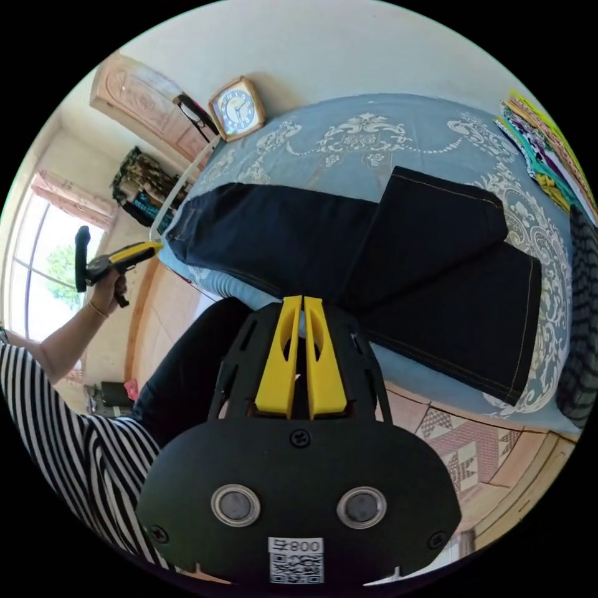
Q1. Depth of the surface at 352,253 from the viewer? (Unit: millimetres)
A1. about 261 millimetres

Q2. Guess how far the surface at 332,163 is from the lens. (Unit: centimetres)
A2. about 35.0 centimetres

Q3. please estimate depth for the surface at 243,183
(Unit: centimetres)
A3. about 47.5 centimetres

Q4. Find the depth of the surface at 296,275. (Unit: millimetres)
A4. about 297 millimetres

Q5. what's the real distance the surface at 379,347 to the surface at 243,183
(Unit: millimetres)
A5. about 596 millimetres

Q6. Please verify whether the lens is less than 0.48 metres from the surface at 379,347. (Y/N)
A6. Y

